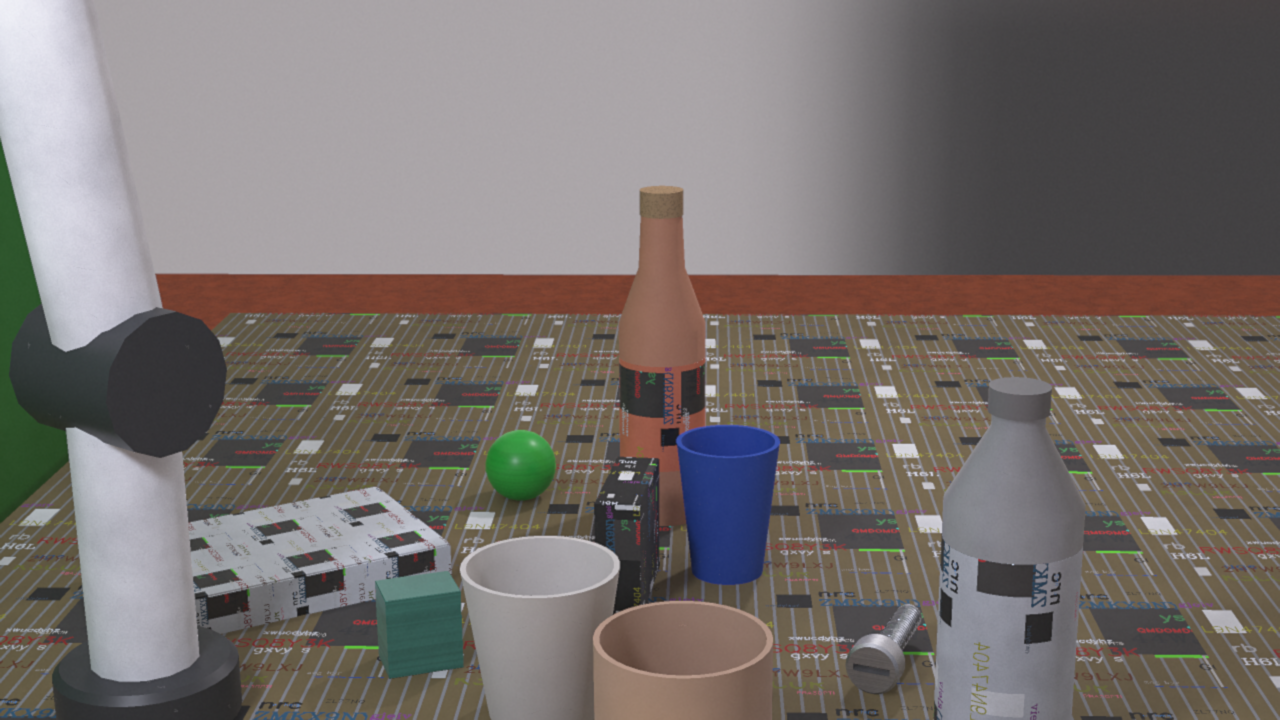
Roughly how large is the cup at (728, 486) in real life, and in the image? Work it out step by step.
Physical span ≈ 10.4 cm
Edge pixels: (728, 425), (728, 584)
Span in pixels = 584 − 425 = 159 px
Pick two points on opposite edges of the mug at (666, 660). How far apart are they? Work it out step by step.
Physical span ≈ 8.4 cm
Edge pixels: (593, 660), (772, 660)
Span in pixels = 772 − 593 = 179 px
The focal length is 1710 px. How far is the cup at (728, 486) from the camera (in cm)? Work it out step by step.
Depth = focal length × physical span ÷ span in pixels = 1710 × 10.4 ÷ 159 = 111.8 cm
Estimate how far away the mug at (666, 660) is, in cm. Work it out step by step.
Depth = focal length × physical span ÷ span in pixels = 1710 × 8.4 ÷ 179 = 80.2 cm
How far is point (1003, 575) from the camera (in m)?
0.82
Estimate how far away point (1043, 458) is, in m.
0.82
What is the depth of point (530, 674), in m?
0.89
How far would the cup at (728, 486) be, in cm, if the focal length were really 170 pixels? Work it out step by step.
Depth = focal length × physical span ÷ span in pixels = 170 × 10.4 ÷ 159 = 11.1 cm
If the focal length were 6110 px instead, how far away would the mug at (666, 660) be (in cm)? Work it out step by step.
Depth = focal length × physical span ÷ span in pixels = 6110 × 8.4 ÷ 179 = 286.7 cm
